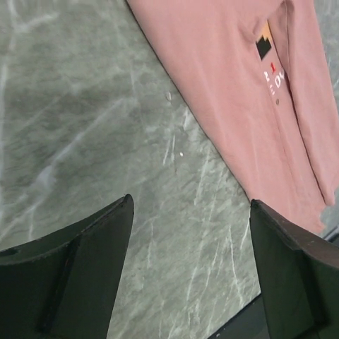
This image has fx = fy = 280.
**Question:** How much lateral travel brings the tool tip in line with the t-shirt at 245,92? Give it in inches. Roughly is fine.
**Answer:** 2 right

